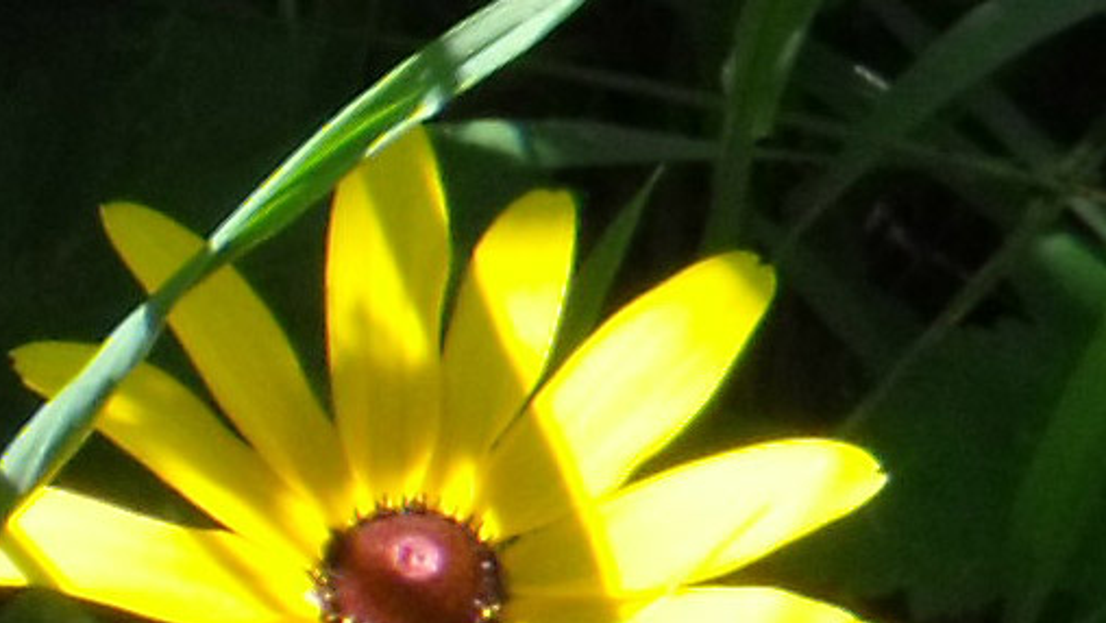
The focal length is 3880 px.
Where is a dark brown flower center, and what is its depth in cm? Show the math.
Position in the image: (410, 589)
Endpoints: (314, 578), (501, 602)
Span in pixels = √((501 − 314)² + (602 − 578)²) = 189 px
Actual span ≈ 1.5 cm
Depth = focal length × actual span / span in pixels = 3880 × 1.5 / 189 = 30.8 cm
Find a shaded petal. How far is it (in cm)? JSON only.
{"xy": [120, 560], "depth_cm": 28.8}
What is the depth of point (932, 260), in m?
0.367
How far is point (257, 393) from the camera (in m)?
0.300
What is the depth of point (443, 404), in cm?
30.7
